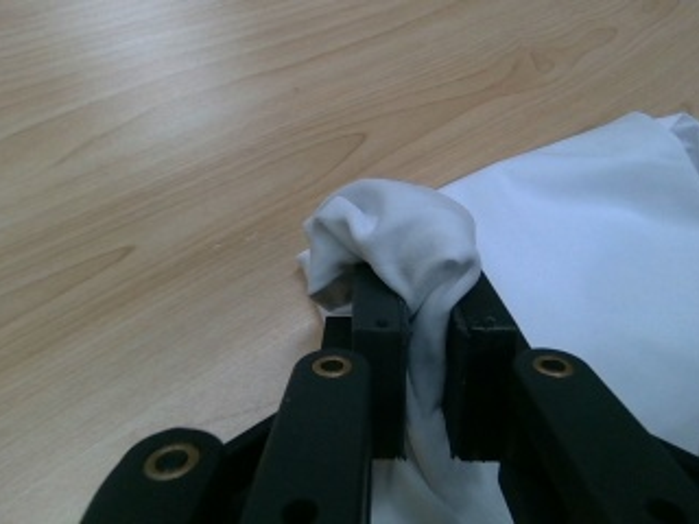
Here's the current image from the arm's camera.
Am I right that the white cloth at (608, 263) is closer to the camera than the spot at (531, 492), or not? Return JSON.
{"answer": false}
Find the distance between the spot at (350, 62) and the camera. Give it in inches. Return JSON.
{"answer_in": 8}
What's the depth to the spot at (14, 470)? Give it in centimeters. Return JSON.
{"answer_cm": 13}
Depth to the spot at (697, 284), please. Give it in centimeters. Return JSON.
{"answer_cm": 17}
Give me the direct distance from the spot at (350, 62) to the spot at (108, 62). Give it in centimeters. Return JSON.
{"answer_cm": 10}
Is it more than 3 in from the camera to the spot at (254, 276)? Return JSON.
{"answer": true}
